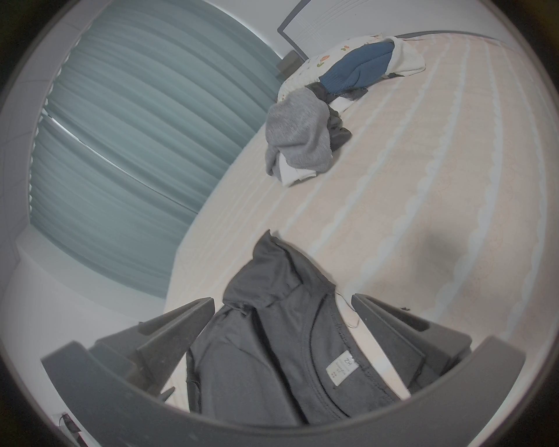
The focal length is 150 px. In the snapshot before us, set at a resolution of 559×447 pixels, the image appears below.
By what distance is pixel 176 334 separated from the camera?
0.05 m

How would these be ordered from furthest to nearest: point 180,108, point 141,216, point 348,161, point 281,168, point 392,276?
point 141,216, point 180,108, point 281,168, point 348,161, point 392,276

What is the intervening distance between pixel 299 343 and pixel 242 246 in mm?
247

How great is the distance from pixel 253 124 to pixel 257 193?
1129 mm

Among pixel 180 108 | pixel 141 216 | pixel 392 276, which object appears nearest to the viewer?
pixel 392 276

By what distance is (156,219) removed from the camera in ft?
4.23

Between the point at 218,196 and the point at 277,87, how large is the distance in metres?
1.18

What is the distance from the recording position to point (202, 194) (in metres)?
1.36

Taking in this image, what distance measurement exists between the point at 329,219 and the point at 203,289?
0.42 m

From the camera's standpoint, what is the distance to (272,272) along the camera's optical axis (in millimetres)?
222

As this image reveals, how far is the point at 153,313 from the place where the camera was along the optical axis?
5.143 feet

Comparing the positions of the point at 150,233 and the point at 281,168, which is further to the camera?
the point at 150,233

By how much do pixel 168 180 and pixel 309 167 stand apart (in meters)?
1.44

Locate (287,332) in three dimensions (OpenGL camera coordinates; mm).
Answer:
(10, -140, -169)

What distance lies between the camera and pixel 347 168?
22.6 cm

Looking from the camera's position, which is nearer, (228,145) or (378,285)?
(378,285)

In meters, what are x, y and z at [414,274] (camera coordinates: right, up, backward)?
(0.127, -0.047, -0.107)

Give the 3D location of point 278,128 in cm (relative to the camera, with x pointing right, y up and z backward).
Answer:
(-0.1, 19.8, -28.1)

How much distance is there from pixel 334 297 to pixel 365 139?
259 millimetres

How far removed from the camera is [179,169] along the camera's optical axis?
45.96 inches

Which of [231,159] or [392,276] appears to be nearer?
[392,276]

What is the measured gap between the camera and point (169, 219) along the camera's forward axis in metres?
1.35

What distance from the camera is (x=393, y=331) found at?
0.05 m
